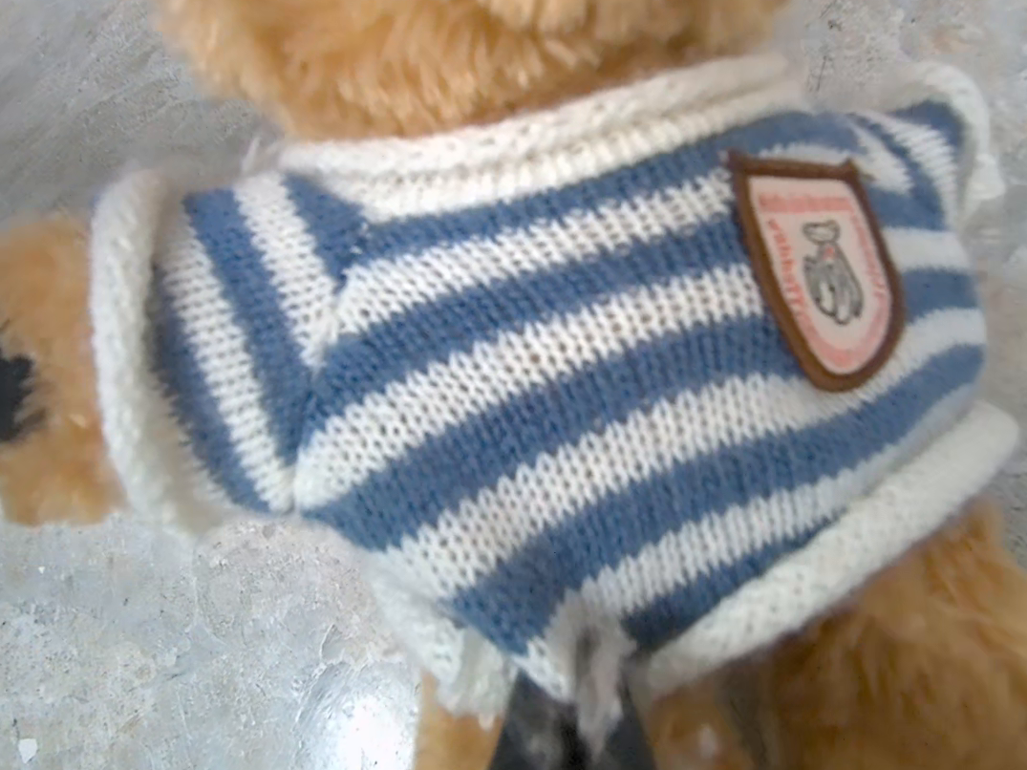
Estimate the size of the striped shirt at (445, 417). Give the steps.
True size ~ 13.6 cm
Endpoints: (122, 480), (981, 313)
Size in the image = sqrt((981 - 122)**2 + (480 - 313)**2) = 875 px
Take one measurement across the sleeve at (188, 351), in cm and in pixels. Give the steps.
True size ~ 3.2 cm
Endpoints: (94, 351), (321, 353)
Size in the image = sqrt((321 - 94)**2 + (353 - 351)**2) = 227 px
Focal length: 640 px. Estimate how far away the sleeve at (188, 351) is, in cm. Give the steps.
Distance = focal length * true size / size in the image = 640 * 3.2 / 227 = 9.0 cm
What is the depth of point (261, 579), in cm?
20.8
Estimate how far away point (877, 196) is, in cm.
10.1
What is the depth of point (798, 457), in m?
0.08
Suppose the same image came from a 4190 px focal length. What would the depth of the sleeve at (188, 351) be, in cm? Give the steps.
Distance = focal length * true size / size in the image = 4190 * 3.2 / 227 = 59.1 cm
